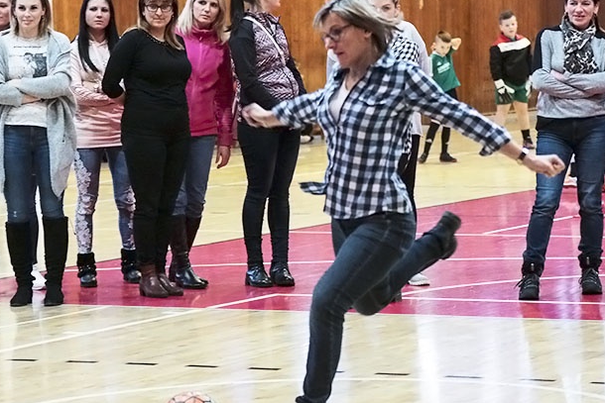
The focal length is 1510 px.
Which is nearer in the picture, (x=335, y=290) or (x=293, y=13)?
(x=335, y=290)

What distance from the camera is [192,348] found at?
25.1ft

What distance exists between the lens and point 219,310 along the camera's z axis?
28.8 feet

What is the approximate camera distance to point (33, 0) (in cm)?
892

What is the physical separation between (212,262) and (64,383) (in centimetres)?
396

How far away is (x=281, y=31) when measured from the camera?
9313mm

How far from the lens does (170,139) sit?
901 cm

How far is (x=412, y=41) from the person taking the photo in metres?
8.69

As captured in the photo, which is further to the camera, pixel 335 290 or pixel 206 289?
pixel 206 289

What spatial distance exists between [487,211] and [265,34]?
15.8 feet

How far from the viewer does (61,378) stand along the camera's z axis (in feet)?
22.8

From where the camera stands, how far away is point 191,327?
8.27 metres

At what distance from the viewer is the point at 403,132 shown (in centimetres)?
555

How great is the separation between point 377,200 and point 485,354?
6.67 ft

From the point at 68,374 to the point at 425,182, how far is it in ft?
31.7

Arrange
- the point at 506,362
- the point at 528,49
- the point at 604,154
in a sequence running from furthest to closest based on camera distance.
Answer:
the point at 528,49 > the point at 604,154 > the point at 506,362

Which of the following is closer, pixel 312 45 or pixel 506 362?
pixel 506 362

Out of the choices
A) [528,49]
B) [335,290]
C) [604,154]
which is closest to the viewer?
[335,290]

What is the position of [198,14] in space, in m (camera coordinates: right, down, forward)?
(-0.65, -1.17, 9.42)

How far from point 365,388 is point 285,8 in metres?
16.7

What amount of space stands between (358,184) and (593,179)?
143 inches

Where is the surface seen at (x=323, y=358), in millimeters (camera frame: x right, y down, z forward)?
(77, 572, 5469)

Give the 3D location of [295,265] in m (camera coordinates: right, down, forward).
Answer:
(-0.05, 0.45, 10.47)
